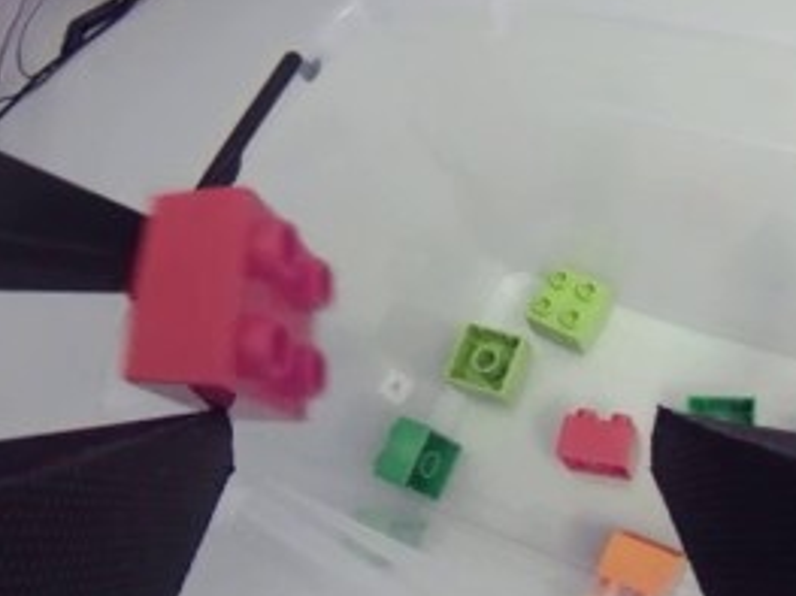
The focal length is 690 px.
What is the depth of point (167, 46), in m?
0.642
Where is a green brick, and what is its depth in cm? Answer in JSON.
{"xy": [570, 310], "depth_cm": 32.2}
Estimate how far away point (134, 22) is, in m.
0.710
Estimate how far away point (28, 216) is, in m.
0.095
